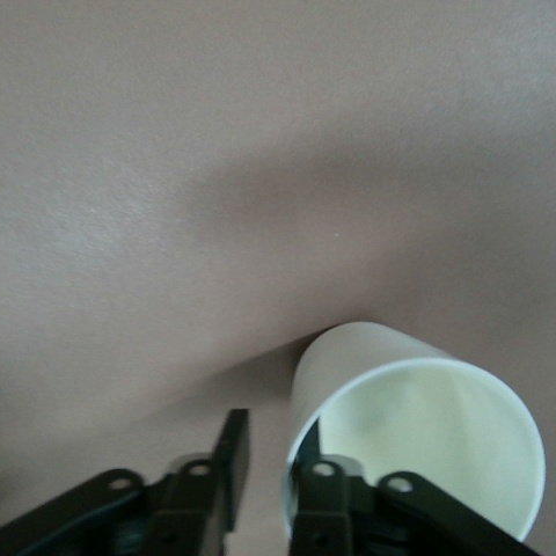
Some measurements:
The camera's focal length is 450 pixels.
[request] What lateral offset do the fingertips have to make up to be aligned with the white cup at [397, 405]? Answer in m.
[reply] right: 0.056 m
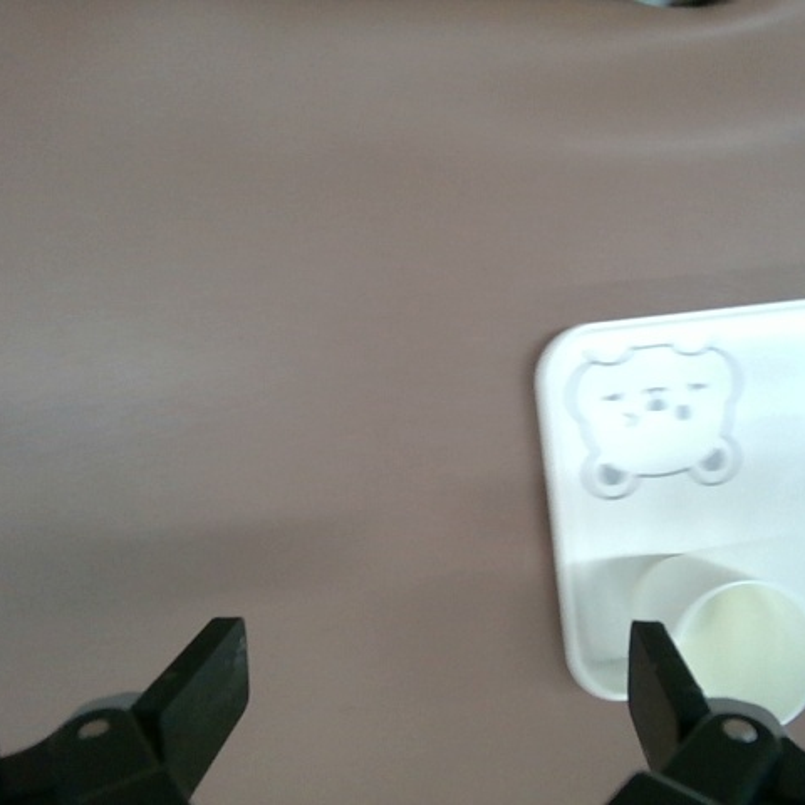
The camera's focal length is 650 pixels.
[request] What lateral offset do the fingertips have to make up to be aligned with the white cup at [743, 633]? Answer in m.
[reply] right: 0.161 m
